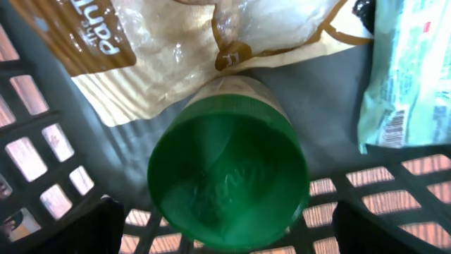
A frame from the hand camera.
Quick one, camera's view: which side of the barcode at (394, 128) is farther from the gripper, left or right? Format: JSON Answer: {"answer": "right"}
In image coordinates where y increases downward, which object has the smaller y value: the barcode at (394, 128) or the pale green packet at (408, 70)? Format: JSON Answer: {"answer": "the pale green packet"}
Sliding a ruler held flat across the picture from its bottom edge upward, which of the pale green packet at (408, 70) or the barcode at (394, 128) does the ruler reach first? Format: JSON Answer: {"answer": "the barcode"}
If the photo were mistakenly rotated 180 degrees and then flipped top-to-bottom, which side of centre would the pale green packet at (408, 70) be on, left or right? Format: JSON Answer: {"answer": "left"}
